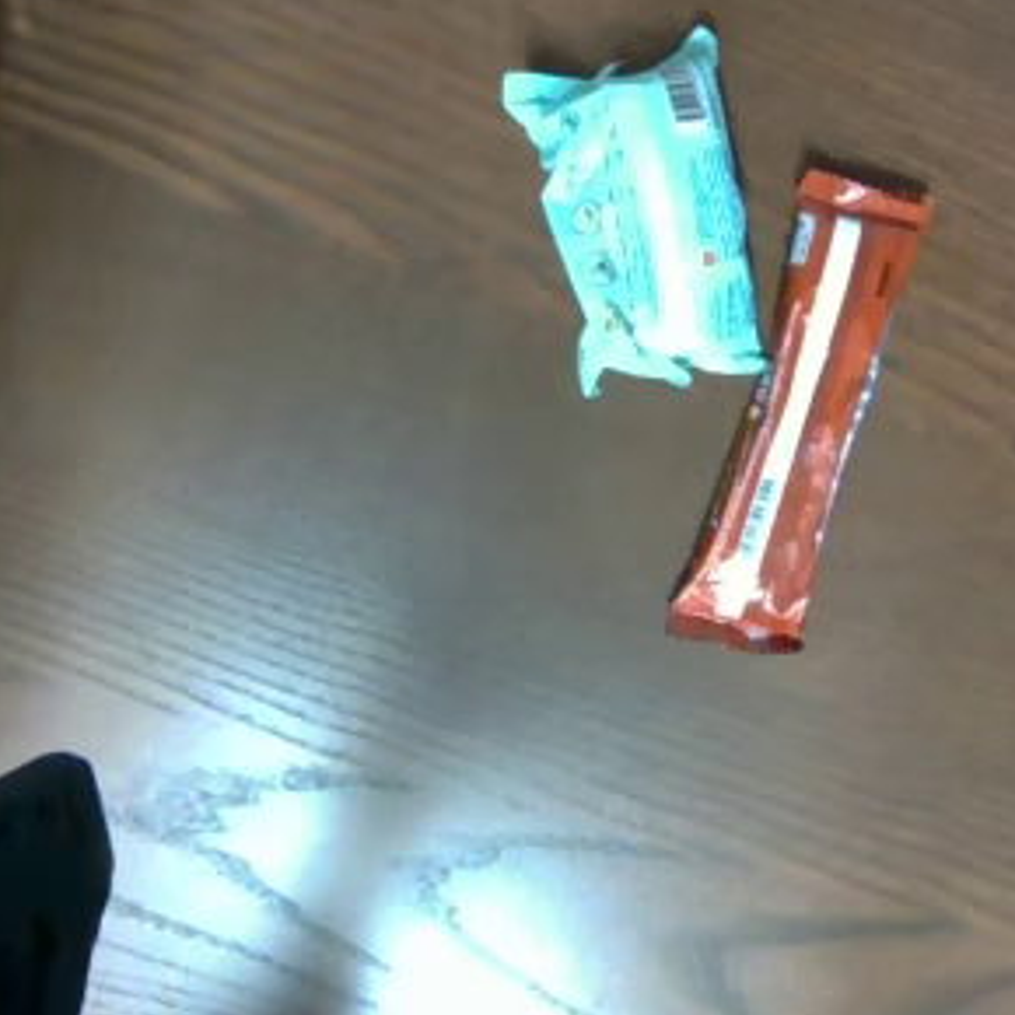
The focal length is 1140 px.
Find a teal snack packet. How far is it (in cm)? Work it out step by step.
Pixel: (624, 131)
Endpoints: (609, 67), (669, 380)
Apparent span = √((669 - 609)² + (380 - 67)²) = 319 px
Physical span ≈ 11.1 cm
Distance from the camera = focal length × physical span / apparent span = 1140 × 11.1 / 319 = 39.7 cm
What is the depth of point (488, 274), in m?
0.42
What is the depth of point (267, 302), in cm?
41.4
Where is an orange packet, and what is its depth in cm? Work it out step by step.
Pixel: (859, 225)
Endpoints: (730, 645), (869, 186)
Apparent span = √((869 - 730)² + (645 - 186)²) = 480 px
Physical span ≈ 18.1 cm
Distance from the camera = focal length × physical span / apparent span = 1140 × 18.1 / 480 = 43.0 cm
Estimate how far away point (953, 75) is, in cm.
43.6
